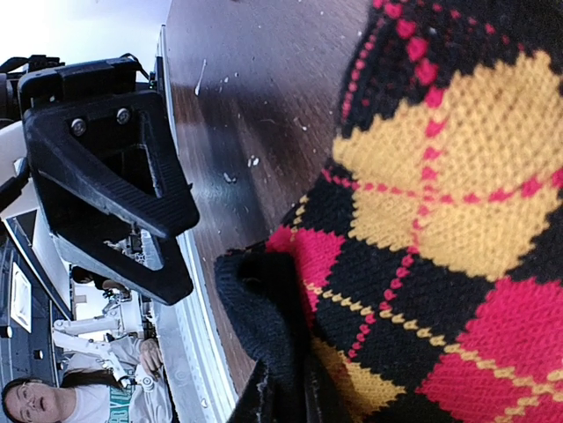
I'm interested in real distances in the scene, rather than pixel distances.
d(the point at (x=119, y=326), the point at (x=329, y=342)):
106.8 cm
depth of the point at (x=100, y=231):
12.9 cm
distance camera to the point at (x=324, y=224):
7.6 cm
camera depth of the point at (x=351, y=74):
7.1 cm
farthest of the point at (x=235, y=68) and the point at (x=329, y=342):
the point at (x=235, y=68)
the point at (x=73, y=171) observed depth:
8.4 cm
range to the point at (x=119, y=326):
88.0 cm
